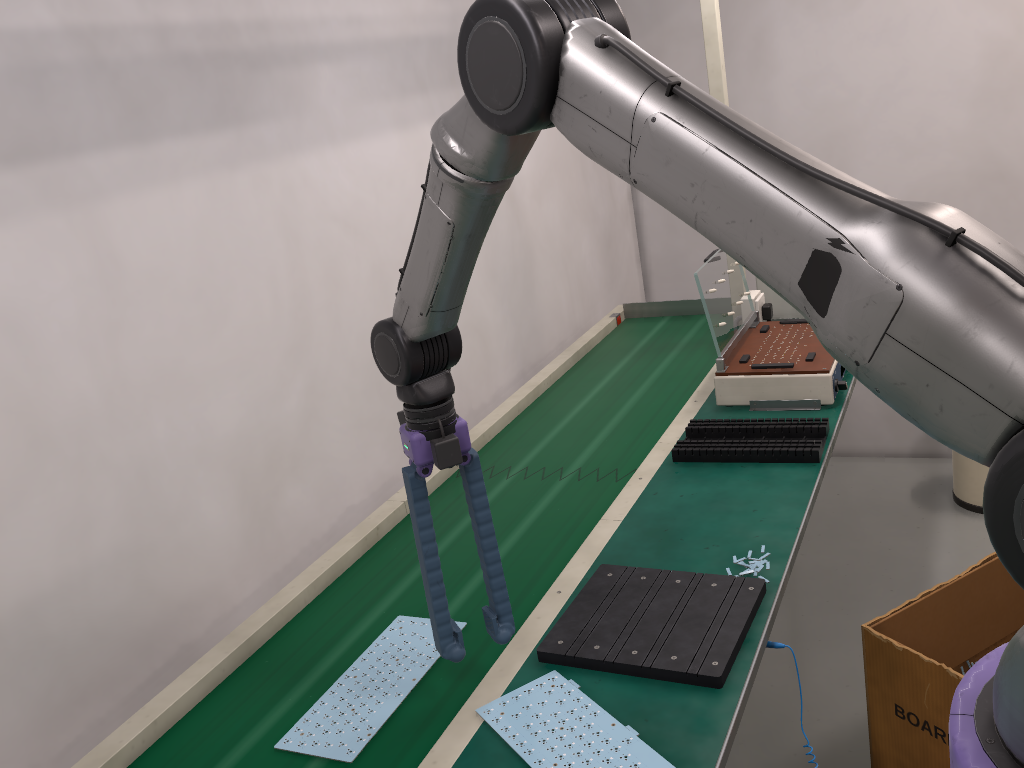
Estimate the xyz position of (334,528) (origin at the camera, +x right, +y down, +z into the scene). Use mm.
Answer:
(-355, 289, 1940)

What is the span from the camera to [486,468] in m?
2.08

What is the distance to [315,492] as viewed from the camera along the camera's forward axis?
188.8 cm

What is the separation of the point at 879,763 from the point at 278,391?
1.31m

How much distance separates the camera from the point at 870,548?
9.621 ft

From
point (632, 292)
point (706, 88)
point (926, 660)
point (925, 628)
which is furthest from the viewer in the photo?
point (632, 292)

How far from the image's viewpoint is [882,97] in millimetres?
3113

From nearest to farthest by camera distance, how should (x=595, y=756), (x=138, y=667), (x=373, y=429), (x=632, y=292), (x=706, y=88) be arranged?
(x=595, y=756) → (x=138, y=667) → (x=373, y=429) → (x=706, y=88) → (x=632, y=292)

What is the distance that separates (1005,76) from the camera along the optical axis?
2952mm

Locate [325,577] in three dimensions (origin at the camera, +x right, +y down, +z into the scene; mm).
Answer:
(-324, 336, 1686)

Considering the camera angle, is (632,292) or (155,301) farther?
(632,292)

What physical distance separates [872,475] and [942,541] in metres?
0.52

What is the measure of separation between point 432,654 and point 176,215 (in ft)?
2.66

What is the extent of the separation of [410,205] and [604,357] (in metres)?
0.77

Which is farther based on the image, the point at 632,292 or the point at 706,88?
the point at 632,292

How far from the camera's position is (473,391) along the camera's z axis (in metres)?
2.46

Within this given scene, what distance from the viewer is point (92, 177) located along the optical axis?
143.5cm

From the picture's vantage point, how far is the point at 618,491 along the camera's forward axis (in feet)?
6.09

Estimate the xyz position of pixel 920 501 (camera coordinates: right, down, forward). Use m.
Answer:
(1.328, 0.382, 3.157)

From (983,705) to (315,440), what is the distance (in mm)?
1405

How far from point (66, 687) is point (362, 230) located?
1.06 meters

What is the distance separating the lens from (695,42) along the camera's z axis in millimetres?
3294
